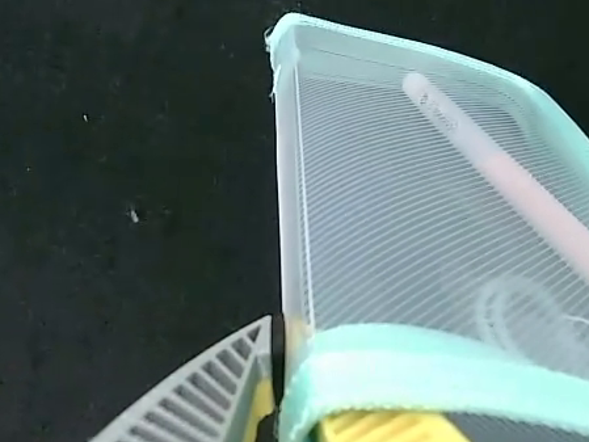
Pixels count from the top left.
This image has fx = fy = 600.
Find the real distance, not the image one, between the surface at x=516, y=99 and the pale pink pen at x=522, y=189. In mm, please. Return JSON.
Answer: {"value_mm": 57}
Find the real distance, not the image one, between the surface at x=226, y=291 and the surface at x=534, y=55. In mm, please. Return JSON.
Answer: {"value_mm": 183}
Find the real distance, not the image one, between the surface at x=49, y=405 and the surface at x=106, y=234. In mm, please. Return JSON.
Answer: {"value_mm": 77}
Find the real distance, not the image one, between the surface at x=537, y=21 and the surface at x=244, y=165. In mm, please. Return JSON.
Answer: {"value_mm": 156}
Please tell me the depth of the pale pink pen at x=522, y=189 as seen from the camera. In mm, please. Return JSON.
Answer: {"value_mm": 213}
Distance of the surface at x=106, y=234 from the lens? In mm, please. Return JSON.
Answer: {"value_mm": 259}
How far is the surface at x=244, y=165 from where the picture was taken? In mm, please. Return JSON.
Answer: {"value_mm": 267}
Please report the distance between the lens and the surface at x=537, y=21. In mm, please. Return JSON.
Answer: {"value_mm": 285}
